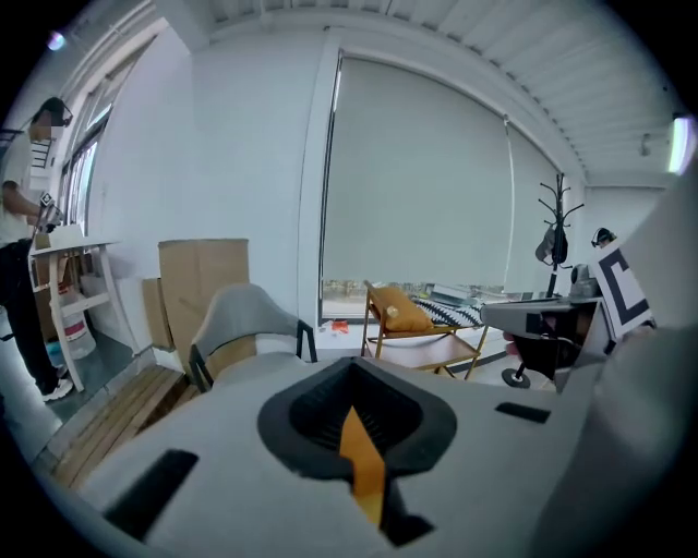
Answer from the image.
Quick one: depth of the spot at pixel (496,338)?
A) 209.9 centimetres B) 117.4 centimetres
B) 117.4 centimetres

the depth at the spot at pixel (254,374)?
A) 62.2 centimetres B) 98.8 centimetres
A) 62.2 centimetres

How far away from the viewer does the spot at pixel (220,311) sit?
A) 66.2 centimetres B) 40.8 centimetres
A) 66.2 centimetres

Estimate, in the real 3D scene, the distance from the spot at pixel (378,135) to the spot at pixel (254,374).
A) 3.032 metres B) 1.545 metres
B) 1.545 metres

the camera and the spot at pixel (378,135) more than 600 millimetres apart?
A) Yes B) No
A) Yes

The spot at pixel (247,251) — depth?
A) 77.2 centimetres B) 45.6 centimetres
A) 77.2 centimetres

